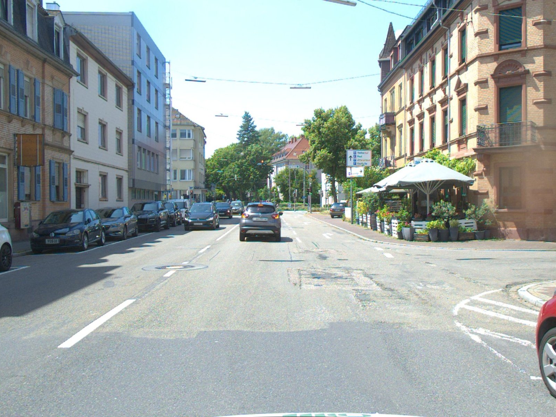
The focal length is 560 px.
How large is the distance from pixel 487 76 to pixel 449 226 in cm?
679

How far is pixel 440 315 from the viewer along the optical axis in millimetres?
8020

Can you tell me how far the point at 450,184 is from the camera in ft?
94.6

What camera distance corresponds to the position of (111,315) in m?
7.89

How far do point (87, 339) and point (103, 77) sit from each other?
3223cm

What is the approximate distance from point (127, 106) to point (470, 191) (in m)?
25.6

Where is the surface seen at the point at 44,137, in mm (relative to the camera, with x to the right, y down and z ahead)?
(-9628, -2776, 23457)

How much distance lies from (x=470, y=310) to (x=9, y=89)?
20.7 m

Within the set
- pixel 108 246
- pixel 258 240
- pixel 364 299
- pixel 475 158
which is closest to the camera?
pixel 364 299

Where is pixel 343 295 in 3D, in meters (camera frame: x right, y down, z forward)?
(1.13, 1.42, 9.62)

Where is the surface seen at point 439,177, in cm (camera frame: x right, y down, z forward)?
(739, -133, 2538)

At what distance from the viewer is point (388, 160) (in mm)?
44295

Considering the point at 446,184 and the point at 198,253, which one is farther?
the point at 446,184

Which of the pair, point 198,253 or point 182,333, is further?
point 198,253

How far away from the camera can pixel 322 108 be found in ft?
221

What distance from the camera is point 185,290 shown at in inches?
400

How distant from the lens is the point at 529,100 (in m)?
24.4

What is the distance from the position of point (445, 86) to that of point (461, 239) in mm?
10257

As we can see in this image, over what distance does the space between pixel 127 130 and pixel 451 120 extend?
23291mm

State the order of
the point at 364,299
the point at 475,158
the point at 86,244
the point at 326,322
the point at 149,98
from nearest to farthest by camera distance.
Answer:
the point at 326,322
the point at 364,299
the point at 86,244
the point at 475,158
the point at 149,98

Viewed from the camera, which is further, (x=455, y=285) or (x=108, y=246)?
(x=108, y=246)

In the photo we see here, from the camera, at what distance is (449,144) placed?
98.9ft

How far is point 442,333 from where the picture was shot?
6.90m
